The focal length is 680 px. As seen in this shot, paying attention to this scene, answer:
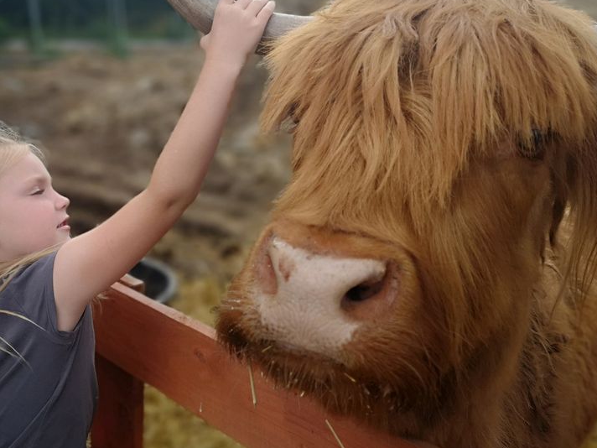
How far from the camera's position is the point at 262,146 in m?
8.37

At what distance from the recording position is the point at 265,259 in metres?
1.26

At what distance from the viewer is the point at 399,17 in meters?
1.56

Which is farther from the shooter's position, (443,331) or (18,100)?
(18,100)

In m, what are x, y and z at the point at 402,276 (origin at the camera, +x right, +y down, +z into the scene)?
(0.18, 0.09, 1.21)

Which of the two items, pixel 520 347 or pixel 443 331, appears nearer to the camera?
pixel 443 331

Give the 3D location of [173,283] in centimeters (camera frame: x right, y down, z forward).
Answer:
(-76, 36, 408)

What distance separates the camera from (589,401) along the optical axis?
8.43 feet

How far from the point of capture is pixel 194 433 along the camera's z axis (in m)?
3.85

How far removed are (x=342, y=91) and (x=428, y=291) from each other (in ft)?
1.61

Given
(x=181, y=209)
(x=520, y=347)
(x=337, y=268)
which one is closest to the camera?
(x=337, y=268)

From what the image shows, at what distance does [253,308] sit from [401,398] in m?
0.31

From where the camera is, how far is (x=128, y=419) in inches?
76.7

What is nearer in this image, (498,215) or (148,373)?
(498,215)

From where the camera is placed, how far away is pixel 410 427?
4.42 feet

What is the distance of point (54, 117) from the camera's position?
1056 centimetres

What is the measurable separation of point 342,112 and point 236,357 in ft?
1.86

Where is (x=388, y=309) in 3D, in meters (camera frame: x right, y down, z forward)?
(0.16, 0.15, 1.18)

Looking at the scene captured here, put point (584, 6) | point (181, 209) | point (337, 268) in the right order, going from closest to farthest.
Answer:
point (337, 268) → point (181, 209) → point (584, 6)

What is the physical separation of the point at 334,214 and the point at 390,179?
14 centimetres

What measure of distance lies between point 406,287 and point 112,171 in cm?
742

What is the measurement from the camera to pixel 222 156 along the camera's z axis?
27.8 ft

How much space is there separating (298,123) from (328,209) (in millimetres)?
391
